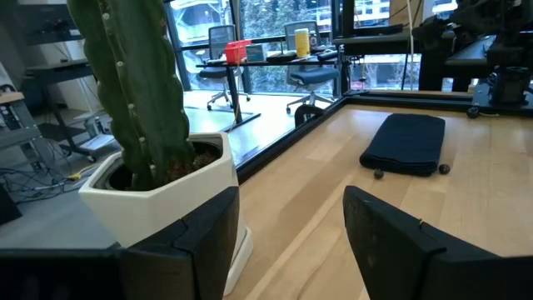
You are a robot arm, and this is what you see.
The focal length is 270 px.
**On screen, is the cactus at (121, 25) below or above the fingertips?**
above

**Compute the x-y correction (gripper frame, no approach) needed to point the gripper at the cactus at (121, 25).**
left: 117 mm / up: 76 mm

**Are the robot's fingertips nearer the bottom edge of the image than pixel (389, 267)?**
no

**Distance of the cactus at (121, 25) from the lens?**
193 mm

